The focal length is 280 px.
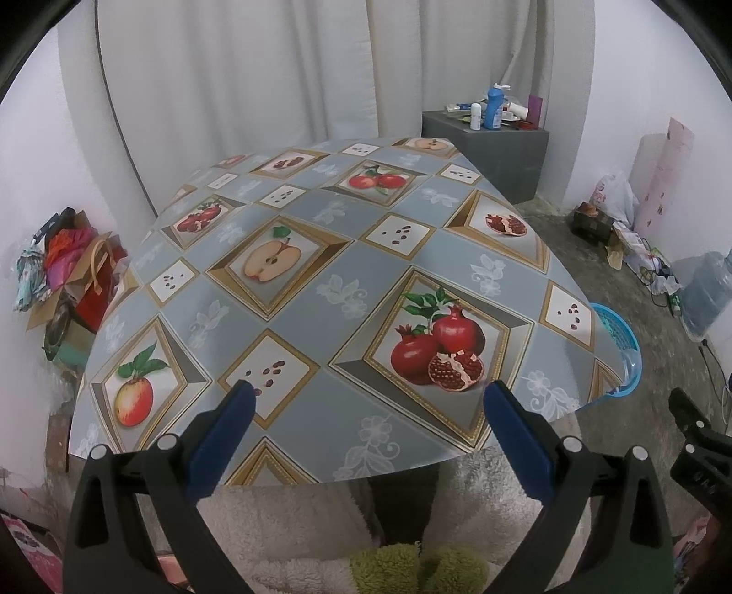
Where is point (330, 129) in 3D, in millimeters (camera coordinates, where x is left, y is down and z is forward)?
(152, -757, 1020)

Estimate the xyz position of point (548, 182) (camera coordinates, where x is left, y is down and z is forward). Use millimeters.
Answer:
(-946, -642, 1126)

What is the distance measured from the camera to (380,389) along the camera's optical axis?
0.657 feet

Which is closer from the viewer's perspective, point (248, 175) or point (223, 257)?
point (223, 257)

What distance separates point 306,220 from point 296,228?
0.019 m

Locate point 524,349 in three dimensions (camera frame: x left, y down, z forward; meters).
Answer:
(-0.133, 0.036, 0.208)

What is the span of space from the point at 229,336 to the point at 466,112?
114.7cm

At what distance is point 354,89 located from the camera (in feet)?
2.832

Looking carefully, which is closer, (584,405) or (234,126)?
(584,405)

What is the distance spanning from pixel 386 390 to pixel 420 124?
3.821 feet

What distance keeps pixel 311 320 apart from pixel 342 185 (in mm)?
251

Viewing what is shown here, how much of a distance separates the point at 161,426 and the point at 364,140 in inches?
24.21

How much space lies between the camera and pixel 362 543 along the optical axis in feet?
0.625

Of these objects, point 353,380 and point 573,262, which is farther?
point 573,262

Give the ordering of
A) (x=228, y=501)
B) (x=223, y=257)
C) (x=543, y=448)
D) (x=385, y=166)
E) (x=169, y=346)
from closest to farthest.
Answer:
(x=543, y=448), (x=228, y=501), (x=169, y=346), (x=223, y=257), (x=385, y=166)

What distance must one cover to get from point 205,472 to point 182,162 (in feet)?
4.541

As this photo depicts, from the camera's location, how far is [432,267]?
0.276 metres

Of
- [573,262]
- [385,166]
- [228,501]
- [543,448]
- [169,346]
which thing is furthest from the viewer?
[573,262]

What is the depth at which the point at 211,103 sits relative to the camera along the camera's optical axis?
2.641 feet

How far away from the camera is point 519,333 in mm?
218

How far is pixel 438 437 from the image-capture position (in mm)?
174

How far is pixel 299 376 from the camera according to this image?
0.212 m

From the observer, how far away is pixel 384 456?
169mm
